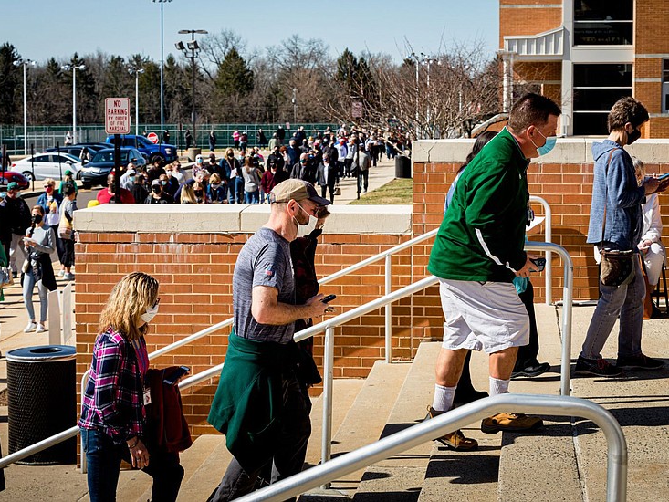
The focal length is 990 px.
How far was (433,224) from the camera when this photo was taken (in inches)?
332

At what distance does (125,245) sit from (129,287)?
154 inches

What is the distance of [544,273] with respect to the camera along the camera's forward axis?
8554mm

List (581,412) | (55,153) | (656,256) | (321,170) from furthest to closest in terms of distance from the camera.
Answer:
(55,153) > (321,170) > (656,256) > (581,412)

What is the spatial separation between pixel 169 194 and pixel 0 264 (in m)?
7.33

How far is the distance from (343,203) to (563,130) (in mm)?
11761

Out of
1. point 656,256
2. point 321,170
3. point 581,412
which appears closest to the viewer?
point 581,412

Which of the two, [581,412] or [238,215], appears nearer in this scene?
[581,412]

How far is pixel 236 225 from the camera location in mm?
8494

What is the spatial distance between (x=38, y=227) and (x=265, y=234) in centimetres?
1039

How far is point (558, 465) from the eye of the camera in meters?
4.61

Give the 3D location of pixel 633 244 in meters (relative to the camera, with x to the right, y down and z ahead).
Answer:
(1.86, -0.04, 6.15)

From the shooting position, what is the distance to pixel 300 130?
5005 centimetres

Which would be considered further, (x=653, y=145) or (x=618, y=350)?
(x=653, y=145)

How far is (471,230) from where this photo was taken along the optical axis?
4724 millimetres

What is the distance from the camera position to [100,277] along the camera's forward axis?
869 centimetres

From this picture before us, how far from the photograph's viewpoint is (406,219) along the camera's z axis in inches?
332

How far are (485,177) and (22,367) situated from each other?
549cm

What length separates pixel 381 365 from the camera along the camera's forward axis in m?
8.40

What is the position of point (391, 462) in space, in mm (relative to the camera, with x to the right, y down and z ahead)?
(332, 1241, 5800)

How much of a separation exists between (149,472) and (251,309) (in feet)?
3.98

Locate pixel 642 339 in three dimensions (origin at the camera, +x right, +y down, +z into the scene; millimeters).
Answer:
(2233, 644, 7162)

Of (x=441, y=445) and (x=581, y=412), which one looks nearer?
(x=581, y=412)
